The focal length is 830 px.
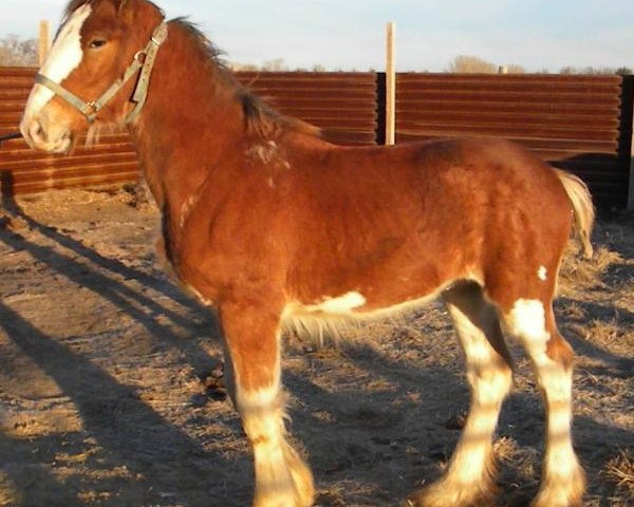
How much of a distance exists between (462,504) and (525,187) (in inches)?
63.6

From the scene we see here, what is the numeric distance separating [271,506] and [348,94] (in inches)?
455

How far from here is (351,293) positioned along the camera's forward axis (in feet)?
12.7

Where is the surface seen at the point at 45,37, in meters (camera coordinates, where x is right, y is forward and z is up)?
(-4.32, 13.24, 3.44)

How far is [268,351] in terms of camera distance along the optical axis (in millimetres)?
3754

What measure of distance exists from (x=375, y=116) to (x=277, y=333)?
11.1 m

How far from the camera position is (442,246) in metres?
3.84

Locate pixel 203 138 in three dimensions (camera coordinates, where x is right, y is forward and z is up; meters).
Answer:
(-0.53, 3.88, 0.53)

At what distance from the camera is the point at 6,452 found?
15.5 feet

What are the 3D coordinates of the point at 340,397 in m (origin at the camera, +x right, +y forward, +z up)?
(0.16, 5.59, -0.97)

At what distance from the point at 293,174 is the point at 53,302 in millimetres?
4657

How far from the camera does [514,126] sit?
12.9 m

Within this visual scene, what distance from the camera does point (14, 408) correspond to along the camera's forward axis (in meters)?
5.39

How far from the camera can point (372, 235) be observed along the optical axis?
3.82m

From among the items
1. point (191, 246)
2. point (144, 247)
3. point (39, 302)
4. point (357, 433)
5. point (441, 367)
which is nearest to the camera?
point (191, 246)

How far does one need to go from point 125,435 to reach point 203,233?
6.26 feet

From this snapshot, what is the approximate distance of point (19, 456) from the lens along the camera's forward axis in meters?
4.68

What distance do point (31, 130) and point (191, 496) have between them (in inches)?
78.3

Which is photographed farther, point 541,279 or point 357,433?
point 357,433

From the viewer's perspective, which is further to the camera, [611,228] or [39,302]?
[611,228]

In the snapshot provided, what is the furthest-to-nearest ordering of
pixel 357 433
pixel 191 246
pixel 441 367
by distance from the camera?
pixel 441 367 → pixel 357 433 → pixel 191 246

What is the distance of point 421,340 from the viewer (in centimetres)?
664

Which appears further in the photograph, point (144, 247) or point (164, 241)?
point (144, 247)
